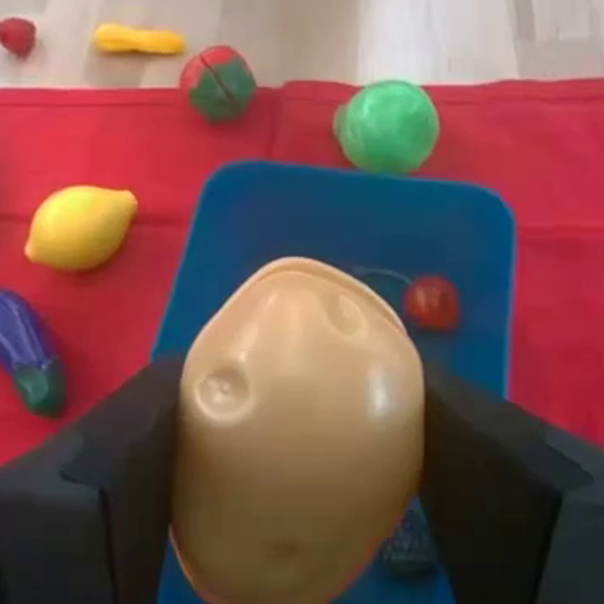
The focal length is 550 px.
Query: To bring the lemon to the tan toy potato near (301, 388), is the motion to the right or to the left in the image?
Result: right
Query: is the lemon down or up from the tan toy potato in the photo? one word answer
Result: up
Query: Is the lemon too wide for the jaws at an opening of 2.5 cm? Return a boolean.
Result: true
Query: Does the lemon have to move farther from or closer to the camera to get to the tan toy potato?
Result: closer
